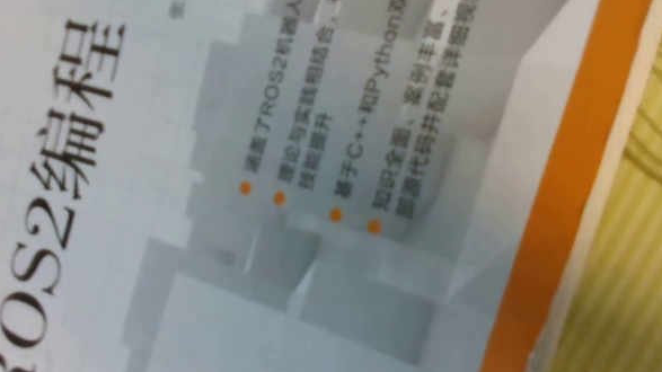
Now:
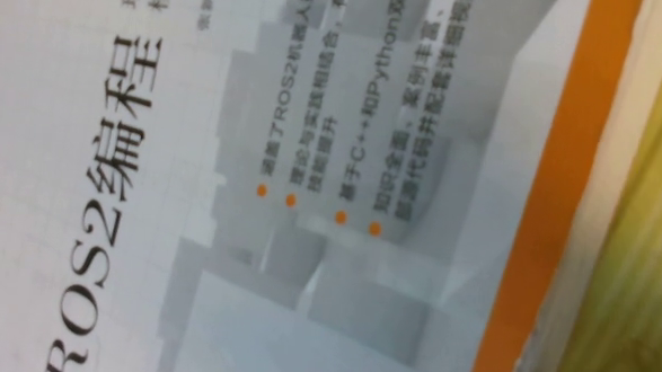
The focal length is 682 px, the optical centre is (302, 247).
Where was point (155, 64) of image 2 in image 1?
[116, 52]
